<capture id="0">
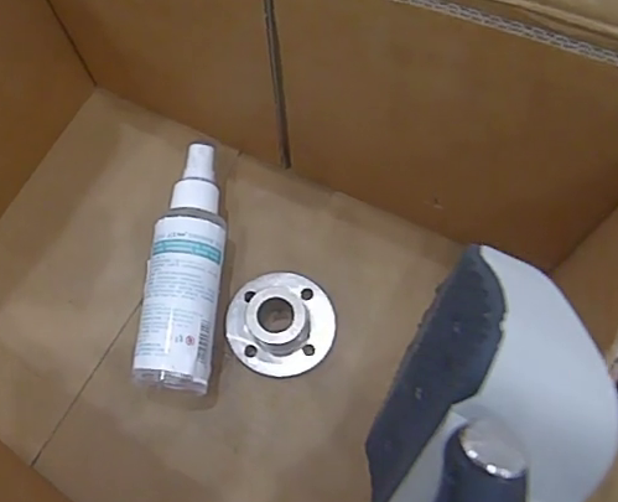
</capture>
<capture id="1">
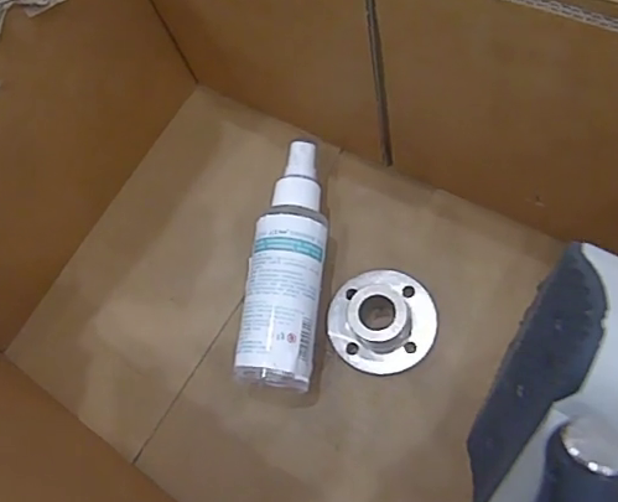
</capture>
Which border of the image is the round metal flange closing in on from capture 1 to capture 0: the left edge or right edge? left edge
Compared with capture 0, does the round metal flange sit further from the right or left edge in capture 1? left
